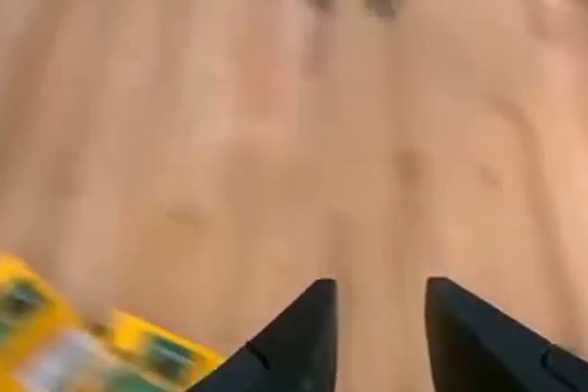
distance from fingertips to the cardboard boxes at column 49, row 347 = 11.0 inches.
